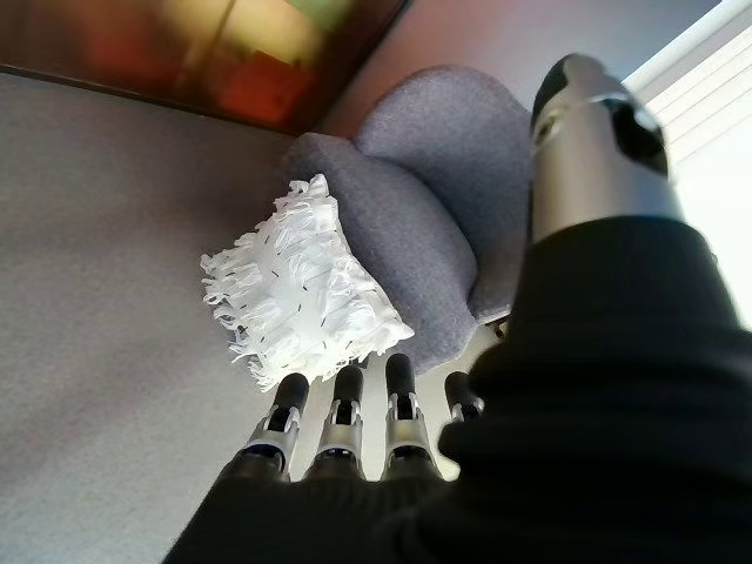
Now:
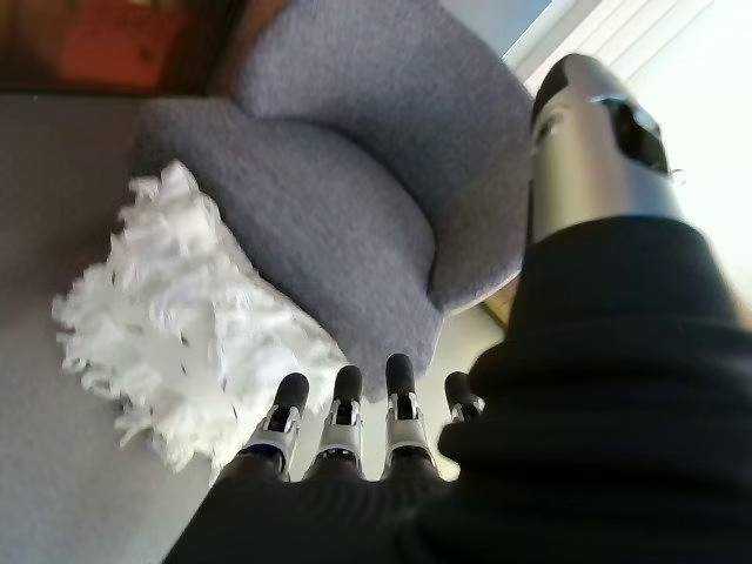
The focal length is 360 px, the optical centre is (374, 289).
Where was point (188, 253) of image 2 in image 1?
[319, 230]
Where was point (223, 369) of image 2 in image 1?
[326, 311]
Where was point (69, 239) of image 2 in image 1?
[214, 218]
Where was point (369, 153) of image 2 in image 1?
[435, 194]
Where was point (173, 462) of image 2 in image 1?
[262, 384]
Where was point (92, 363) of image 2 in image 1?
[225, 301]
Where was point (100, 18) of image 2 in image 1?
[258, 70]
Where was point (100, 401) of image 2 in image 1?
[224, 329]
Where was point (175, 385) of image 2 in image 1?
[289, 319]
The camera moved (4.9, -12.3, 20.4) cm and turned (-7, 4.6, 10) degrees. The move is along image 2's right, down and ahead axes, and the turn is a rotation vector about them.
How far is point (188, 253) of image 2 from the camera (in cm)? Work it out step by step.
In image 1: (319, 230)
Lens distortion: small
With the camera's turn undone = (319, 230) rotated by (7, -4.6, -10) degrees = (273, 196)
Shift in x = 273 - 188 = 85 px
Pixels from centre = 273 - 374 = -101 px
Depth = (focal length * move right - pixels from centre * move ahead) / shift = (360 * 4.9 - (-101) * 20.4) / 85 = (1764 - (-2060.4)) / 85 = 3824.4 / 85 = 45.0 cm
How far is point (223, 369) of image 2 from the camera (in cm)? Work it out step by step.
In image 1: (326, 311)
Lens distortion: small
With the camera's turn undone = (326, 311) rotated by (7, -4.6, -10) degrees = (297, 278)
Shift in y = 278 - 369 = -91 px
Pixels from centre = 278 - 289 = -11 px
Depth = (focal length * move down - pixels from centre * move ahead) / shift = (360 * (-12.3) - (-11) * 20.4) / (-91) = (-4428 - (-224.4)) / (-91) = -4203.6 / (-91) = 46.2 cm
